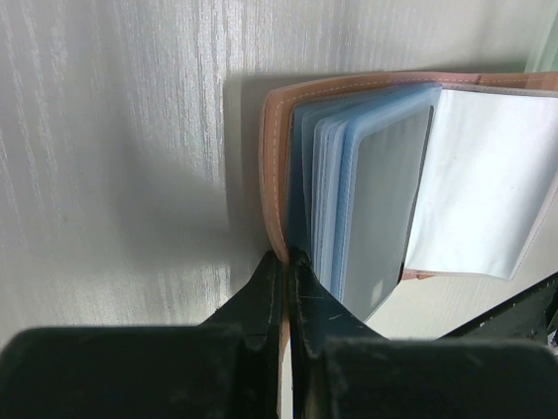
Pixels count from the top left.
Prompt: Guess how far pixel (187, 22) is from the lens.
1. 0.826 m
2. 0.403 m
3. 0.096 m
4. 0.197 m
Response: 3

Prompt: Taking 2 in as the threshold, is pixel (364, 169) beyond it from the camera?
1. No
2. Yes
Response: 2

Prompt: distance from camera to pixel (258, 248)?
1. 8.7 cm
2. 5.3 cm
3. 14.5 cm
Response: 3

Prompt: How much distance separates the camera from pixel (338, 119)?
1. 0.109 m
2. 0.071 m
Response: 1

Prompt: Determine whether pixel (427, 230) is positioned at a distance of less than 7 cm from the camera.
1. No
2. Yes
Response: 1

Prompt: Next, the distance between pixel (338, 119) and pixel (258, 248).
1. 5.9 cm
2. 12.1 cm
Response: 1

